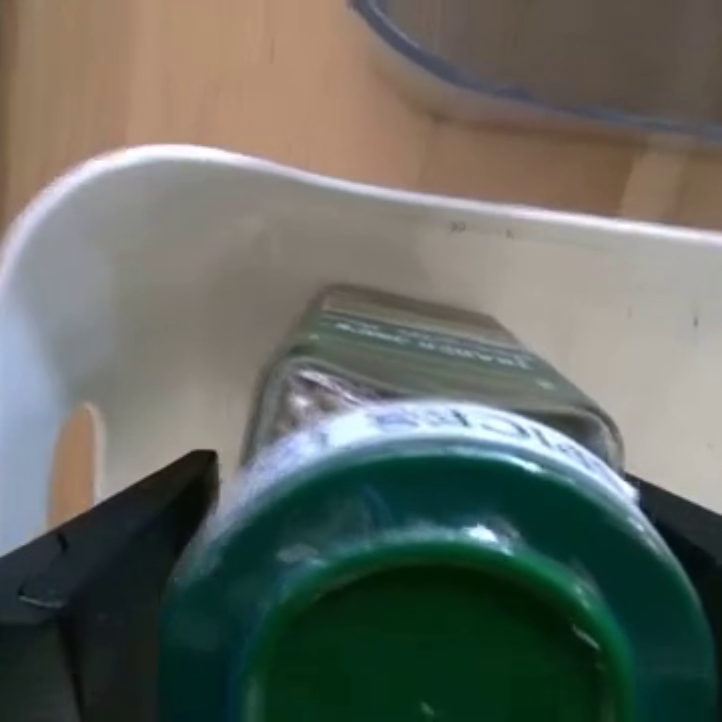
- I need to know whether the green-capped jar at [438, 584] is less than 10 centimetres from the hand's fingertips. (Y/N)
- Y
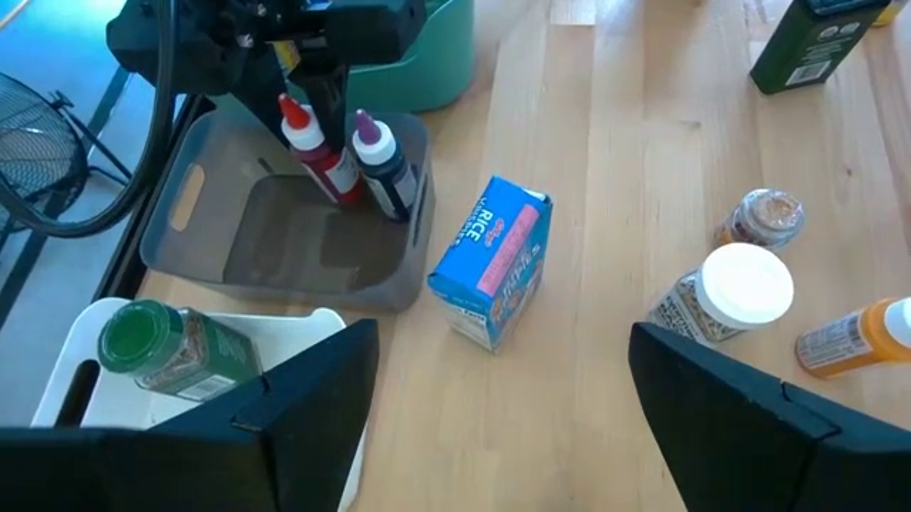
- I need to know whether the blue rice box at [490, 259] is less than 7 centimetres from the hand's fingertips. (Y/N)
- N
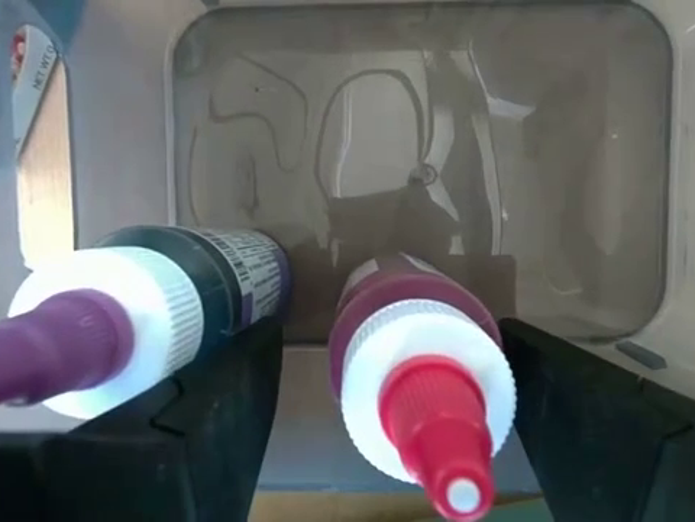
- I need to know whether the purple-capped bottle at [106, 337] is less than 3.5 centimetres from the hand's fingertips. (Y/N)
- N
